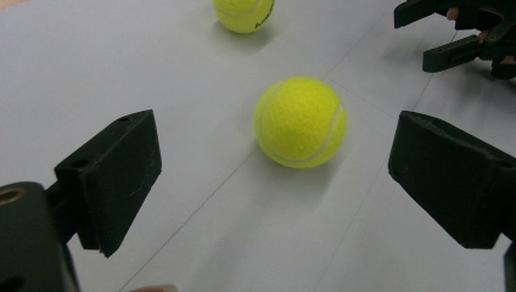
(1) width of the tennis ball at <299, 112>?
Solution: Around 62 mm across.
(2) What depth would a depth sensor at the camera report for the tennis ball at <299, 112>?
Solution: It's about 164 mm away.
